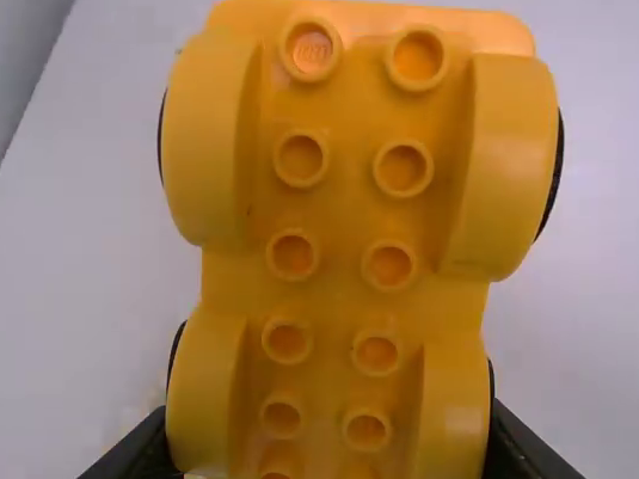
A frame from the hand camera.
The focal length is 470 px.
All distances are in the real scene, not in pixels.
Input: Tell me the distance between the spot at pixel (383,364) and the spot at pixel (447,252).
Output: 2.4 cm
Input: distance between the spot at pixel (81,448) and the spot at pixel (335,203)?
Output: 35.4 cm
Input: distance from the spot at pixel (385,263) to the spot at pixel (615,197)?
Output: 22.6 cm
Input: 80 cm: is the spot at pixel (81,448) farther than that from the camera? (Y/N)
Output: N
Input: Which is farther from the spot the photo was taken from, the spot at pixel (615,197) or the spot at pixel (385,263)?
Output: the spot at pixel (615,197)
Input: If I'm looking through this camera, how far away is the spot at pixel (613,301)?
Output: 25.1 cm
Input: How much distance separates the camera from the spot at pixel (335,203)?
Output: 7.8 cm
